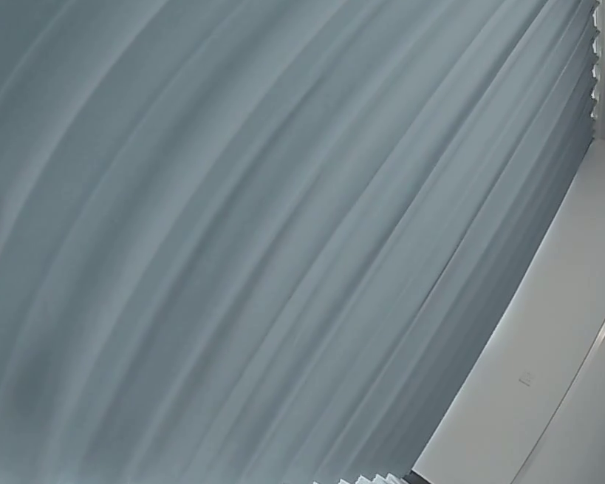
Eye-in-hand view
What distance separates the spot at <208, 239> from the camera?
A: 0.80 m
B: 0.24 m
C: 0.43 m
A
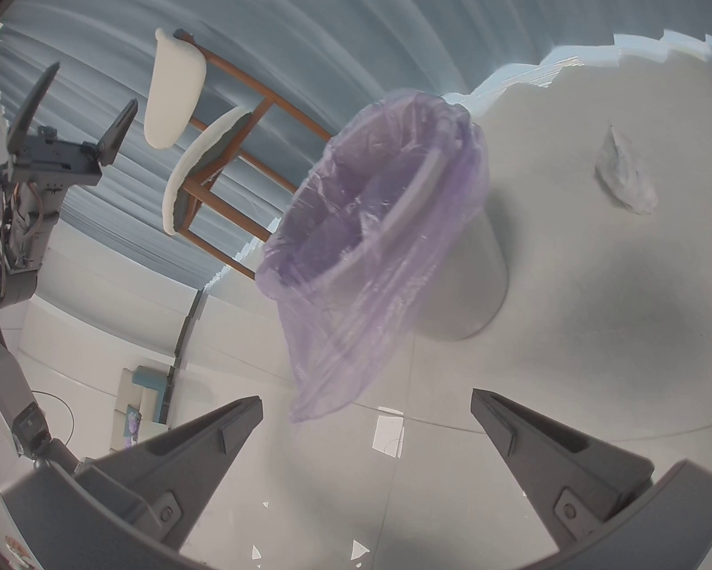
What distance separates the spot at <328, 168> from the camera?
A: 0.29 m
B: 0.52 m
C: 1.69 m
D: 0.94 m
A
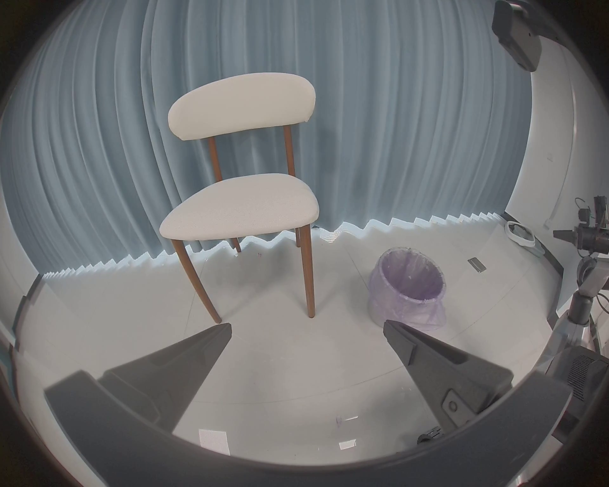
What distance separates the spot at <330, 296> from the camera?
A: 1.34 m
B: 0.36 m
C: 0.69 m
C
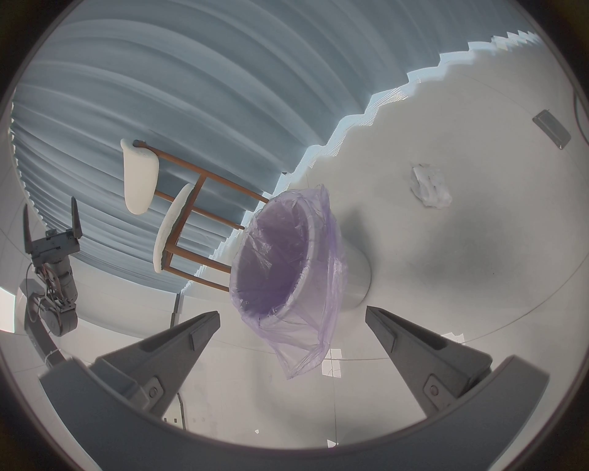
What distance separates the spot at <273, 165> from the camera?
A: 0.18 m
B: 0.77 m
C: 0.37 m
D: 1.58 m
B
